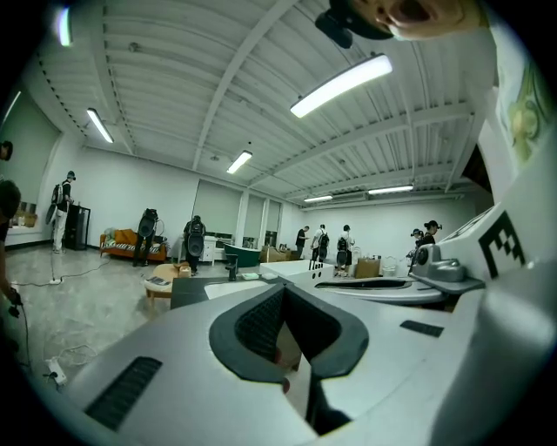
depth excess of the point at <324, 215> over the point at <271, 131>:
10.6 ft.
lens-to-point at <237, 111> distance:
5.2 ft.
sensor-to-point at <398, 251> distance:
10.6 ft.
